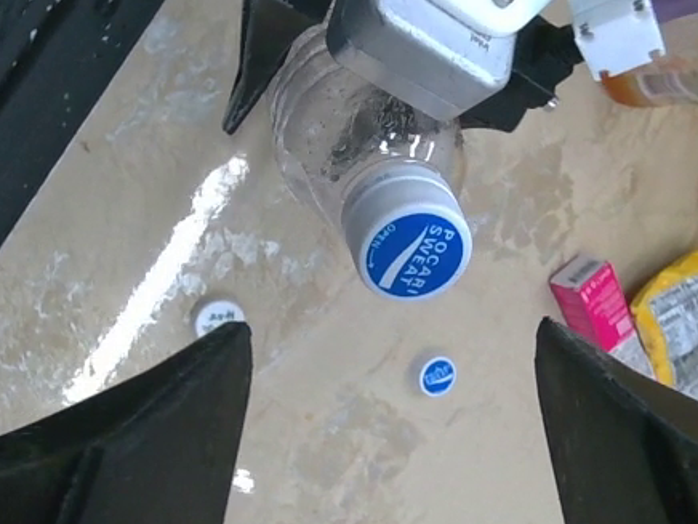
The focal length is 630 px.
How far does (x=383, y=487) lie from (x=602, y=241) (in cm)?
25.4

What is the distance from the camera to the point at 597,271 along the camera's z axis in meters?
0.45

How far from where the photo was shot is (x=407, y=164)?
16.4cm

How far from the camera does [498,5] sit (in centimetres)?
14.7

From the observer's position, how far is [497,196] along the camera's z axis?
441 mm

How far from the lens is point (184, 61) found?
13.77 inches

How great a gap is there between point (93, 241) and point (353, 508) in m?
0.25

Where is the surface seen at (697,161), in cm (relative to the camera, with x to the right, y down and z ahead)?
(29.5, -8.6, 51.0)

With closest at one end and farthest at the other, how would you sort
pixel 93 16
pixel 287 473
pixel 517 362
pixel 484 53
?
pixel 484 53 < pixel 93 16 < pixel 287 473 < pixel 517 362

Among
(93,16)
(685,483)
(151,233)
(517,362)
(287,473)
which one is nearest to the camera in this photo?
(685,483)

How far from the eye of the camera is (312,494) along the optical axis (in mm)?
433

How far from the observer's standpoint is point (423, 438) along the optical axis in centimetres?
45.8

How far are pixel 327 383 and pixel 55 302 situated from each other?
0.560ft

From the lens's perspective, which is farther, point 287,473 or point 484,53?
point 287,473

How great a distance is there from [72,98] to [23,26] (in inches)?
1.53

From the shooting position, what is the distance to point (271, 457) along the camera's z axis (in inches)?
16.37

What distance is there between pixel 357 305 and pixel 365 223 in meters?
0.27

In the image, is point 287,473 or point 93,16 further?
point 287,473

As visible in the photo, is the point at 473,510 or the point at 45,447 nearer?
the point at 45,447

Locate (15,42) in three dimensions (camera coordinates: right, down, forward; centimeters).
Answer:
(-16.3, -10.7, 31.7)

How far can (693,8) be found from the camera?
0.14 metres

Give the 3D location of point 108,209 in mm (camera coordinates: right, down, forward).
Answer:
(-130, -29, 351)

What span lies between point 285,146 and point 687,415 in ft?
0.50
